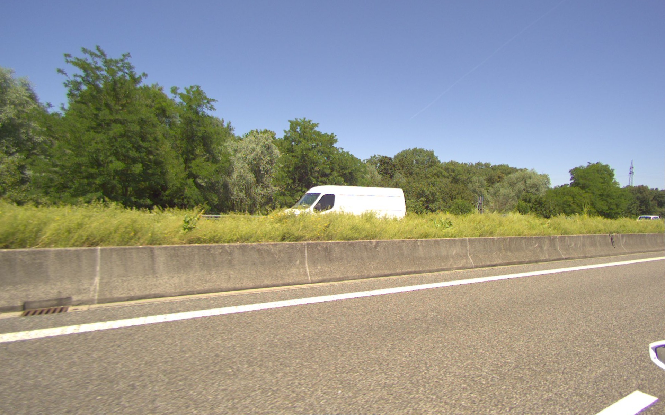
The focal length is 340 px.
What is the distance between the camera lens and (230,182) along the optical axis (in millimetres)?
39272

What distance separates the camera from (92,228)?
18.7ft

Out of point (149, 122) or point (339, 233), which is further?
point (149, 122)

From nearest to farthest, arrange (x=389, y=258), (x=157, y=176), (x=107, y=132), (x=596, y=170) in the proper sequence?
(x=389, y=258) → (x=107, y=132) → (x=157, y=176) → (x=596, y=170)

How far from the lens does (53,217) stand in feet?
18.0

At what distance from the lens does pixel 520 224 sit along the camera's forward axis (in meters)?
11.7

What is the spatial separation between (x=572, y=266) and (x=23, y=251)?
1249 centimetres

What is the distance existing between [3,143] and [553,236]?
42.3m

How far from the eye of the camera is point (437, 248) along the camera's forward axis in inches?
366

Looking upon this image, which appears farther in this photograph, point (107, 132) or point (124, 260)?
point (107, 132)

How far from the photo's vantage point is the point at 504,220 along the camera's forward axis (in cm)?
1204

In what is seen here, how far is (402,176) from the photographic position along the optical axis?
7583 centimetres

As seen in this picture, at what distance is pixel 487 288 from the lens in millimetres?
6561

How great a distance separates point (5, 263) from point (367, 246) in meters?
6.32

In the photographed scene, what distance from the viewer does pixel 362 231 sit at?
8214mm

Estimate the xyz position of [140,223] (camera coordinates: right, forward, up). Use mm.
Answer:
(-3507, 6143, -240)

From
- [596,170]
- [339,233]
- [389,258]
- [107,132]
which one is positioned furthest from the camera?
[596,170]

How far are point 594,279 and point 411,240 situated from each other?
4.21 m

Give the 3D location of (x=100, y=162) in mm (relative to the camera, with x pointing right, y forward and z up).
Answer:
(-16975, 24681, 3345)

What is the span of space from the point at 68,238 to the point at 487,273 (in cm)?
870

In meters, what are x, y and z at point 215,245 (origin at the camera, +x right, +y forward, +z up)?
(-2.20, 6.30, -0.62)

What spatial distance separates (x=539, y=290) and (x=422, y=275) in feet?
7.60

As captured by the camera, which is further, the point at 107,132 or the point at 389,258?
the point at 107,132
